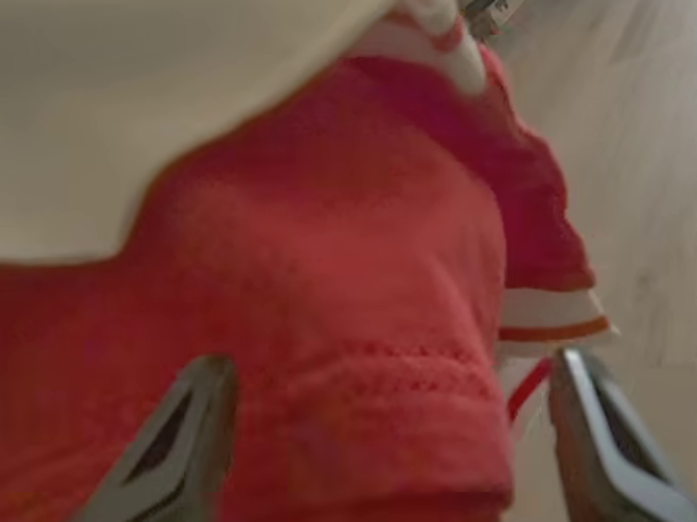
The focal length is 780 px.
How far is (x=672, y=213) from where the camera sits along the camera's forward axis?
3.315ft

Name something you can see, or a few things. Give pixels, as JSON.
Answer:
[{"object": "red fabric", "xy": [326, 346]}]

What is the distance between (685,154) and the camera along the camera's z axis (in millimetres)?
1100

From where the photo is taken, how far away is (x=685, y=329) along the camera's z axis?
0.825 meters

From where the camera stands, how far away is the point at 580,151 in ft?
4.299
